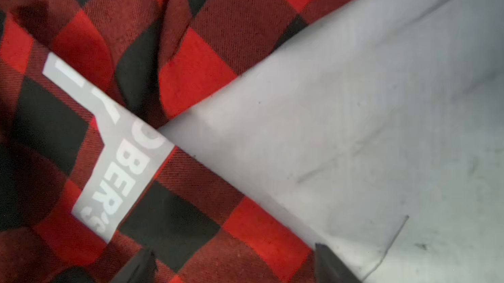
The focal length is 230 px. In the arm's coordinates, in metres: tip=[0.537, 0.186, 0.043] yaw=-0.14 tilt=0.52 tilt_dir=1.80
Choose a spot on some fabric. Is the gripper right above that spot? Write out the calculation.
Fabric: pixel (161, 10)
Where the gripper would land: (236, 239)
Gap right in the picture ~ -0.035 m
Gap up in the picture ~ 0.104 m
Picture right, in the arm's axes = (cos(yaw), sin(yaw)) = (cos(-0.14), sin(-0.14)) = (0.990, -0.140)
Picture up, in the arm's axes = (-sin(yaw), cos(yaw)) = (0.140, 0.990)
Move = gap right * picture right + gap up * picture up = -0.035 * (0.990, -0.140) + 0.104 * (0.140, 0.990) = (-0.020, 0.108) m
Target = tip + move = (0.537, 0.186) + (-0.020, 0.108) = (0.517, 0.294) m
Length of the move = sqrt((-0.020)**2 + 0.108**2) = 0.110 m
Lined up (within 0.02 m)? 0.110 >= 0.02, so no
